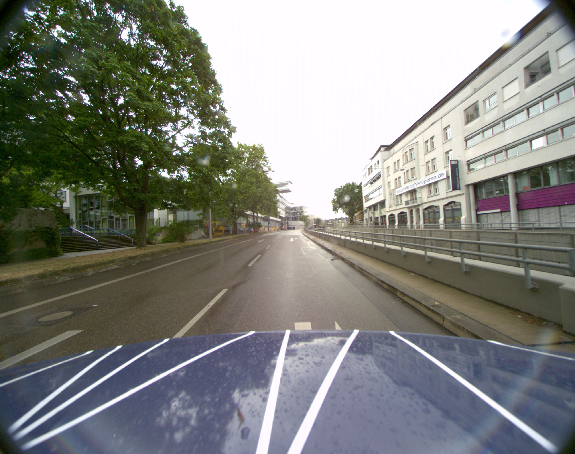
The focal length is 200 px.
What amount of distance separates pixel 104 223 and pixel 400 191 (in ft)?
177

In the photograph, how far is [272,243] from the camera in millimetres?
19342

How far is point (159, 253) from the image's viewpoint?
12.5m

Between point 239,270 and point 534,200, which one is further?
point 534,200

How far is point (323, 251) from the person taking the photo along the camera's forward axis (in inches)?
493

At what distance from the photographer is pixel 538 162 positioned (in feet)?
59.5

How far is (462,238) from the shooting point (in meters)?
13.2

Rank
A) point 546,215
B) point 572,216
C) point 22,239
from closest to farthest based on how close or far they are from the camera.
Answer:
point 22,239, point 572,216, point 546,215

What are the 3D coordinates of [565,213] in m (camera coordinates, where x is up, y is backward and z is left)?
(1.32, -17.27, -23.67)

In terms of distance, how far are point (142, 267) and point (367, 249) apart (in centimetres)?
1030

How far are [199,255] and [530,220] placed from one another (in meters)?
30.3

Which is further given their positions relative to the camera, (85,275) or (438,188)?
(438,188)

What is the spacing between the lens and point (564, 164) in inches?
684

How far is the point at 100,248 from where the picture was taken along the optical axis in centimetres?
1983

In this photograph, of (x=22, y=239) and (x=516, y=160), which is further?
(x=516, y=160)

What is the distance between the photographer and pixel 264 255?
458 inches

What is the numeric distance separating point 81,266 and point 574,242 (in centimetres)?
1982

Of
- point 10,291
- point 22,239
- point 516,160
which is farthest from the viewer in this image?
point 516,160

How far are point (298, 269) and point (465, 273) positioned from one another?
5.03 m

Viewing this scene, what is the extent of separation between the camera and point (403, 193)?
129ft

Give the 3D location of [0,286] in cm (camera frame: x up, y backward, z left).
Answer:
(-163, -573, 816)

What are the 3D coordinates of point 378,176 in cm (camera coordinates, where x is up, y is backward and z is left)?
(1272, -4889, -2175)

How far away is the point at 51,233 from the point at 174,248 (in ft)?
29.4
